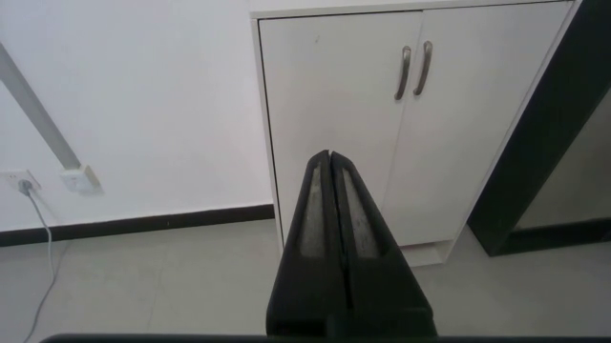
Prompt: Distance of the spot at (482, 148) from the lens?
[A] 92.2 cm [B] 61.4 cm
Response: [B] 61.4 cm

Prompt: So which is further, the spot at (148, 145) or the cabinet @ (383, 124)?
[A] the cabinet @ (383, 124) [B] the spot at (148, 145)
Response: [B] the spot at (148, 145)

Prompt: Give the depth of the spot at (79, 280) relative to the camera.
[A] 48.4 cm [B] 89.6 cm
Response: [B] 89.6 cm

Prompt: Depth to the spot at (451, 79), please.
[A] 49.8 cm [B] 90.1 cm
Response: [A] 49.8 cm

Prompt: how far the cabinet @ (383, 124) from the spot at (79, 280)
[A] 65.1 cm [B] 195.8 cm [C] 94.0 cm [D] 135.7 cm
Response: [C] 94.0 cm

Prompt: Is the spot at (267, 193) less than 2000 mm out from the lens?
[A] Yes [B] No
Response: [A] Yes

